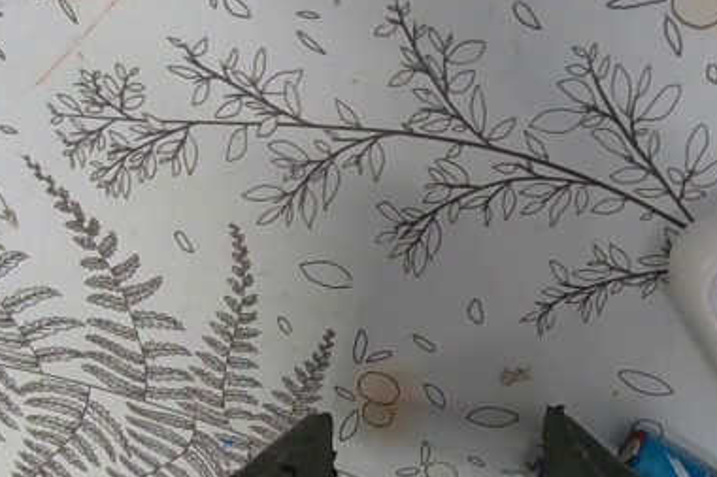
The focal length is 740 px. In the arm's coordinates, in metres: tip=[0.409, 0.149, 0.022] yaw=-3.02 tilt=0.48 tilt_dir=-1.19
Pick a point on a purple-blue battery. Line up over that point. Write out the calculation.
Purple-blue battery: at (651, 457)
Spot straight below the gripper: (442, 410)
Error right in the picture ≈ 0.043 m
Error up in the picture ≈ -0.003 m
Picture right, in the arm's axes = (cos(yaw), sin(yaw)) = (cos(-3.02), sin(-3.02)) = (-0.993, -0.121)
Picture up, in the arm's axes = (-sin(yaw), cos(yaw)) = (0.121, -0.993)
Move = error right × picture right + error up × picture up = 0.043 × (-0.993, -0.121) + (-0.003) × (0.121, -0.993) = (-0.043, -0.002) m
New position = tip + move = (0.409, 0.149) + (-0.043, -0.002) = (0.366, 0.147) m
Length of the move = √((-0.043)² + (-0.002)²) = 0.043 m
Lined up before the move (within 0.02 m)? 0.043 ≥ 0.02, so no
